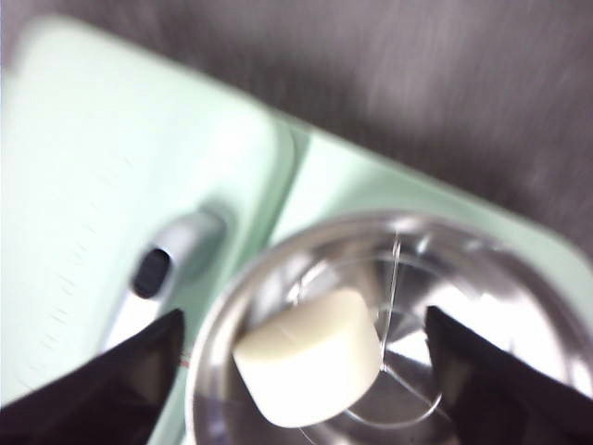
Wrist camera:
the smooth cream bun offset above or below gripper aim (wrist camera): down: 36 mm
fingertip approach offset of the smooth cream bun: 24 mm
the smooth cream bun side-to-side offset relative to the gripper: right: 2 mm
